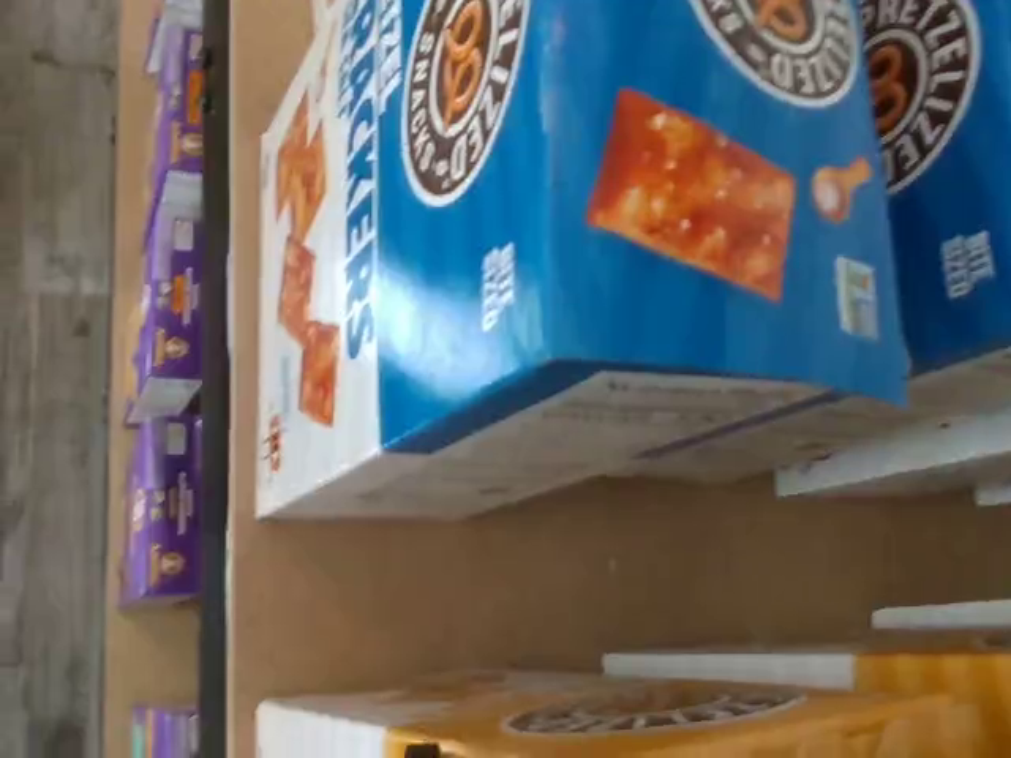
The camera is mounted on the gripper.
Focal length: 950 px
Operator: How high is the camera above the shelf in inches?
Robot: Approx. 12.9 inches.
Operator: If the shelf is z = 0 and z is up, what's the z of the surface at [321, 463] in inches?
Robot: Approx. 3.3 inches.
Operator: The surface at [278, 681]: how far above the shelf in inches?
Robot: Approx. 0.0 inches.
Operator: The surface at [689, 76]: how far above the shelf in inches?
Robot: Approx. 8.6 inches.
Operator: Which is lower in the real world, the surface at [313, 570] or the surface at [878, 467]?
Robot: The surface at [313, 570].
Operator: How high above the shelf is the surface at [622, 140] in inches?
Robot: Approx. 8.5 inches.
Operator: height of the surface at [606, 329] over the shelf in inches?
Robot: Approx. 8.4 inches.
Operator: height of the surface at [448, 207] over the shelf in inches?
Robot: Approx. 6.8 inches.
